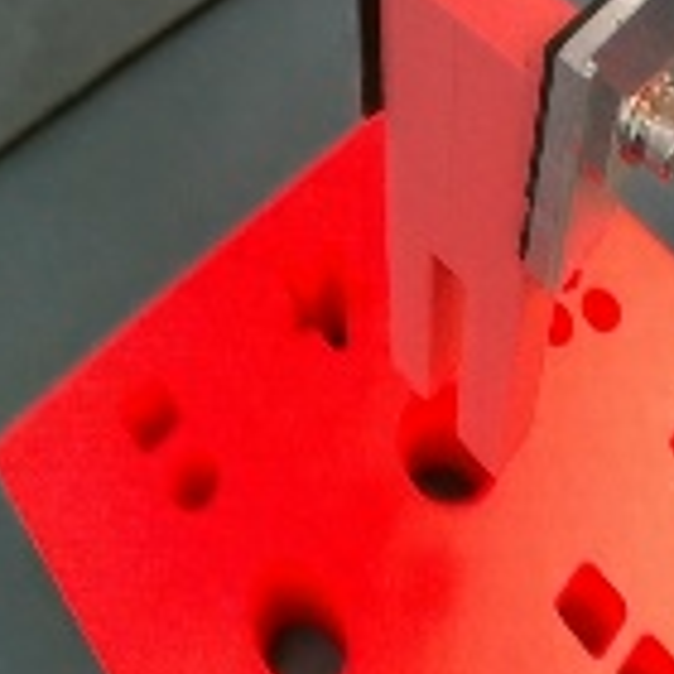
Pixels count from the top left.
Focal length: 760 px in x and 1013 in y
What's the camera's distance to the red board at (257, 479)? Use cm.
The red board at (257, 479) sits about 26.2 centimeters away.
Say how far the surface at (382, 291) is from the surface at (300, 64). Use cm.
roughly 16.4 centimeters
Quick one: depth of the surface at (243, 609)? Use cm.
Depth: 24.4 centimeters.
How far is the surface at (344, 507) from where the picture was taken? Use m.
Roughly 0.256 meters.
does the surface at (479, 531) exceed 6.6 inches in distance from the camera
Yep
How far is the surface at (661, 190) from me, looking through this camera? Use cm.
That's 37.0 centimeters.
